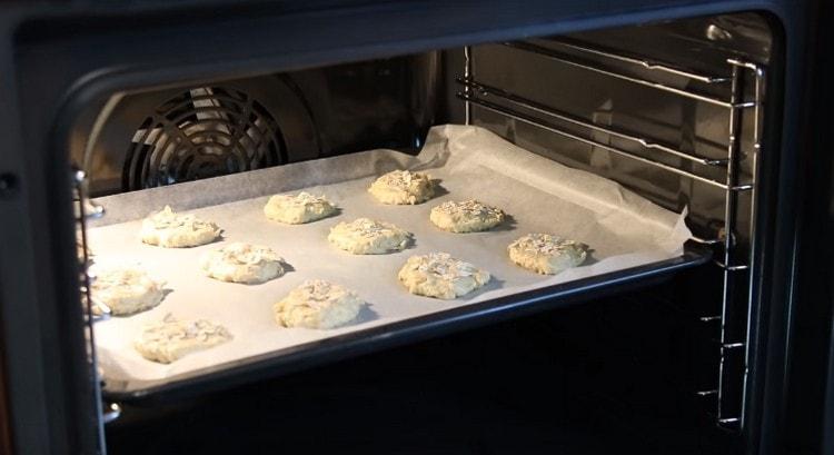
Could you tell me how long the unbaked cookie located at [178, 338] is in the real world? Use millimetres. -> Approximately 68 mm
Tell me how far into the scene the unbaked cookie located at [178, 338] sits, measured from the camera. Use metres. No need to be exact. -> Approximately 1.27 m
